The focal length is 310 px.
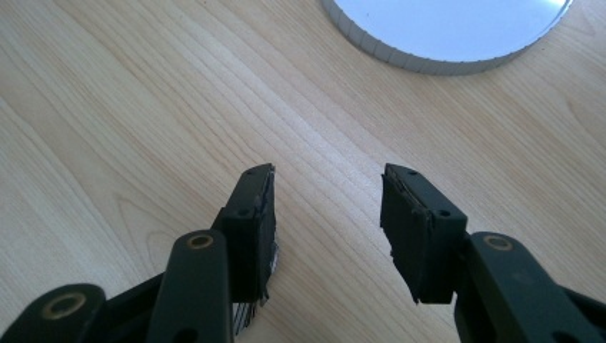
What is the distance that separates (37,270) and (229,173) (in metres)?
0.120

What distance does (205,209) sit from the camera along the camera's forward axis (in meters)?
0.180

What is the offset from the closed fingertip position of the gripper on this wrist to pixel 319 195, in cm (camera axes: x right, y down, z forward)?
(0.1, 0.7, 6.9)

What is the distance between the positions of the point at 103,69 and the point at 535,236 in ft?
0.919

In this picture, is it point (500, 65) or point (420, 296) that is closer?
point (420, 296)

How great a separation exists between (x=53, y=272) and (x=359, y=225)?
0.575 feet

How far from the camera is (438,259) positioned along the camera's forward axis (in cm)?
7.3

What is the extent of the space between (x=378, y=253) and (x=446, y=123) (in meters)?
0.089

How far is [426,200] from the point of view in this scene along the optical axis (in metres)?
0.078

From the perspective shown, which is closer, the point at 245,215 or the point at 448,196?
the point at 245,215

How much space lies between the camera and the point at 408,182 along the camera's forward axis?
3.50 inches

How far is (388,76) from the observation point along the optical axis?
0.637 ft

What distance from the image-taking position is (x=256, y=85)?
194 millimetres

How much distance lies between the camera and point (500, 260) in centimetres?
6.1

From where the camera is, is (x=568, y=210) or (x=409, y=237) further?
(x=568, y=210)

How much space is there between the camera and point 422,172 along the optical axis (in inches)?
7.21

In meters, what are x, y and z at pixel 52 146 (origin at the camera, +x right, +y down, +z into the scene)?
(-0.152, -0.015, 0.188)

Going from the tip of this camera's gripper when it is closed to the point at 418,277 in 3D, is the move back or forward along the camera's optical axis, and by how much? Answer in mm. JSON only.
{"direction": "back", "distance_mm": 36}

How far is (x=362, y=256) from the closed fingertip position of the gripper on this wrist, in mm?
79

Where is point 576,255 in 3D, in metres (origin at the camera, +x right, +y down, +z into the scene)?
(0.155, 0.047, 0.174)

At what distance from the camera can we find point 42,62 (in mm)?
198

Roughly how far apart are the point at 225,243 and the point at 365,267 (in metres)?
0.123

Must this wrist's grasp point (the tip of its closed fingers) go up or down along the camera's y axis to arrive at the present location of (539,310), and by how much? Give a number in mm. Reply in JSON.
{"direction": "down", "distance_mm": 16}

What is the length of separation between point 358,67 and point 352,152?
5.5 centimetres

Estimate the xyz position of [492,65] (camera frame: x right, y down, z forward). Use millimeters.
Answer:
(116, -65, 189)
